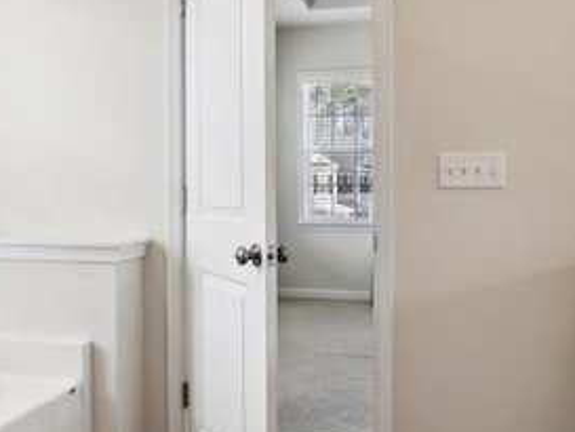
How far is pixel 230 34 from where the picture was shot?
2.21 metres

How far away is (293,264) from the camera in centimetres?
706

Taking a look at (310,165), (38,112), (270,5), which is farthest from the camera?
(310,165)

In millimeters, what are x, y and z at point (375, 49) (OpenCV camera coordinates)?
(300, -576, 2414)

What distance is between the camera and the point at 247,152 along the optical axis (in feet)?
6.88

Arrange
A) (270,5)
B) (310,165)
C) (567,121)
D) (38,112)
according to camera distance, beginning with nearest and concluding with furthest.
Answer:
(270,5), (567,121), (38,112), (310,165)

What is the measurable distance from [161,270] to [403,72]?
115cm

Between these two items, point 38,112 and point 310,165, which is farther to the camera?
point 310,165

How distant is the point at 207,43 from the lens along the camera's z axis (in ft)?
7.80

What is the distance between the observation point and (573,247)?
2.35 meters

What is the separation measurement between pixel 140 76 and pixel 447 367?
1550 mm

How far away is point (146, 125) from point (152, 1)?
48 centimetres

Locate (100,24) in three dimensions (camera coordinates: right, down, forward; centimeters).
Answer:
(-74, -75, 268)

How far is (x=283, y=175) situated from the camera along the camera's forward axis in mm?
6932

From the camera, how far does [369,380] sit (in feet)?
13.5

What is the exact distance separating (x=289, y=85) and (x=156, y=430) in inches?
188

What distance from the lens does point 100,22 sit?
2681 millimetres

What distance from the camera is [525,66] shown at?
2.36 m

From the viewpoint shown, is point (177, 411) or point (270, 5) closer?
point (270, 5)

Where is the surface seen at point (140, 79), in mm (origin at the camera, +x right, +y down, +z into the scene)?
(-574, -530, 2648)

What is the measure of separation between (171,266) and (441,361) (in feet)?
3.38

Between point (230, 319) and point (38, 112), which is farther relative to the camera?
point (38, 112)

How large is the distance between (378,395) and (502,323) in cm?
49
